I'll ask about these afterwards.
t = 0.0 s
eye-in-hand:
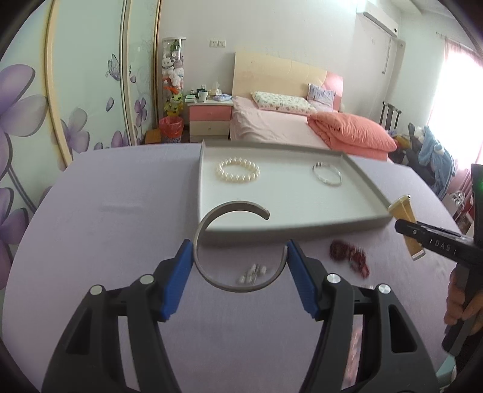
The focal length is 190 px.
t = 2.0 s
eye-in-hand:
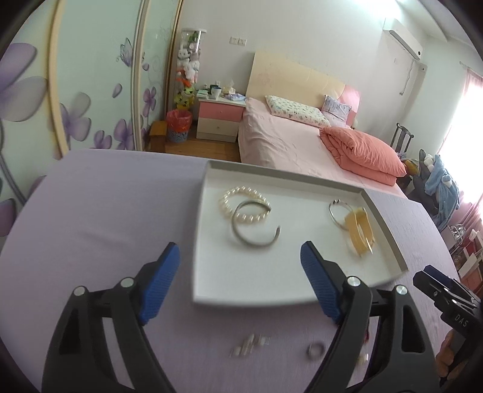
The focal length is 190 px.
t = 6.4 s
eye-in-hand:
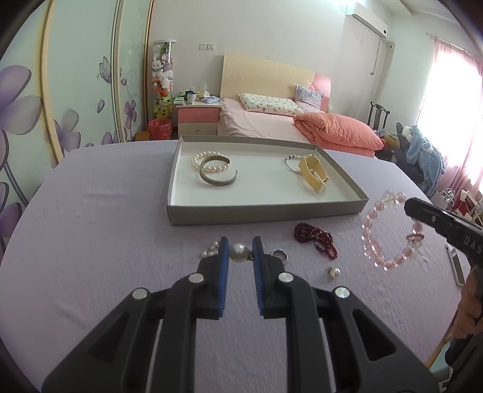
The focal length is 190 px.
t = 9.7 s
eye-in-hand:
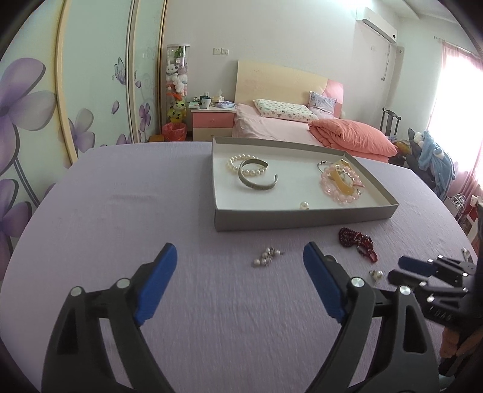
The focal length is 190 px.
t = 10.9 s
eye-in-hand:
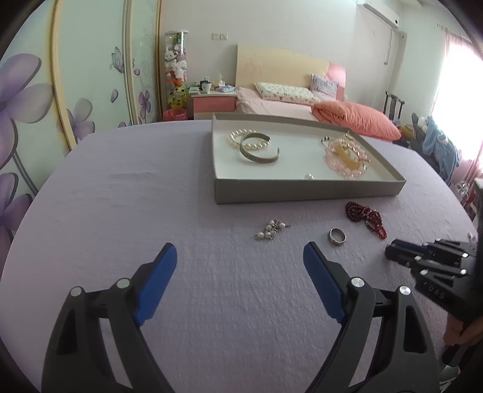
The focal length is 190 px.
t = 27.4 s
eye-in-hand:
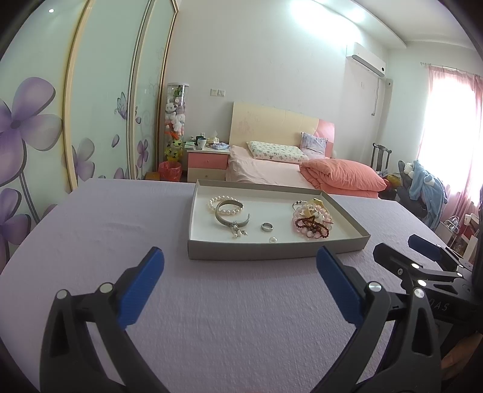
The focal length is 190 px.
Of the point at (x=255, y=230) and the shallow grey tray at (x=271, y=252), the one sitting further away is the point at (x=255, y=230).
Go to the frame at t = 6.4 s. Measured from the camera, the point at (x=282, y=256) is eight inches away.
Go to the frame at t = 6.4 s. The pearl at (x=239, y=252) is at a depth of five inches.
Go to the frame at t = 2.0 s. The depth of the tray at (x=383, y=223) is eleven inches.
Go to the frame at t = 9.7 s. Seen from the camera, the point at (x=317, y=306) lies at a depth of six inches.
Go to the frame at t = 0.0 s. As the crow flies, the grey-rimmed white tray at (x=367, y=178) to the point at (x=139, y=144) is sixty-six inches.
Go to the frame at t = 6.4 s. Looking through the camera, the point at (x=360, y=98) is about ninety inches away.
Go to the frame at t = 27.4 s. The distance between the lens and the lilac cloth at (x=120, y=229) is ten inches.
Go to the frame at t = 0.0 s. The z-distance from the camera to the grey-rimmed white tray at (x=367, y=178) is thirteen inches.
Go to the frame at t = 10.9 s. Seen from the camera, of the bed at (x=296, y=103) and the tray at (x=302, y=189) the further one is the bed.
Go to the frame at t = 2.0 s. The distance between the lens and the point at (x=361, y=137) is forty-six inches.
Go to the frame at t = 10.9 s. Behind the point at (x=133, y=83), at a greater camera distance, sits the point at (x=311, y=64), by twenty-nine inches.
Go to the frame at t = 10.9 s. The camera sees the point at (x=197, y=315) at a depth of five inches.
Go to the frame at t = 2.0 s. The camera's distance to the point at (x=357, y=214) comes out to eleven inches.
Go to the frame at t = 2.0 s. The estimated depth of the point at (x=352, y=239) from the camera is ten inches.
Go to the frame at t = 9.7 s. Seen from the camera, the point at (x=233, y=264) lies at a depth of seven inches.
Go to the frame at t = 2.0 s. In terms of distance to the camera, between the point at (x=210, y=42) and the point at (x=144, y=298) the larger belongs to the point at (x=210, y=42).
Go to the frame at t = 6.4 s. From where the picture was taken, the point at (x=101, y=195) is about ten inches away.
